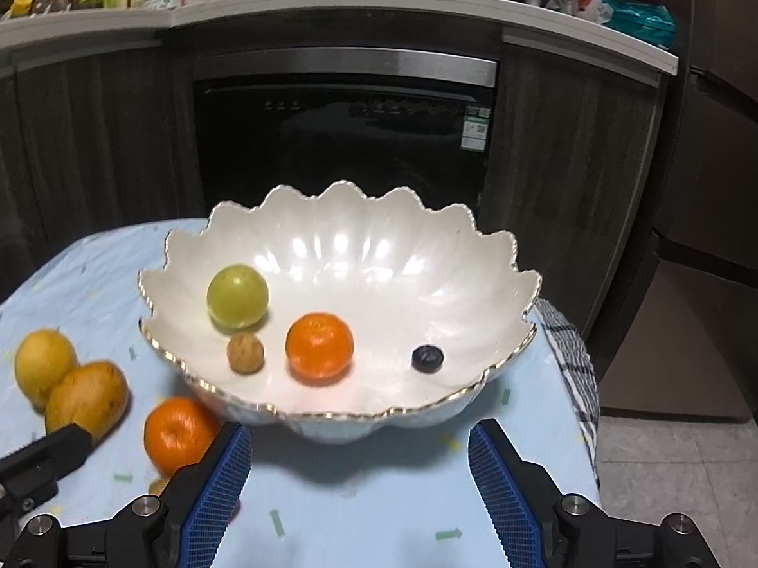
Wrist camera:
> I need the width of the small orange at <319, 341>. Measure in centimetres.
That'd be about 4.4 cm.
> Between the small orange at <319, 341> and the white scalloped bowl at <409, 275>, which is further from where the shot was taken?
The white scalloped bowl.
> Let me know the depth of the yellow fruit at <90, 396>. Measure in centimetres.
20.6 cm.
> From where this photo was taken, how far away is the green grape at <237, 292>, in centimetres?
About 27.5 cm from the camera.
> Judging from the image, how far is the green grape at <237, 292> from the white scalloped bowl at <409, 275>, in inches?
I'd say 6.3 in.
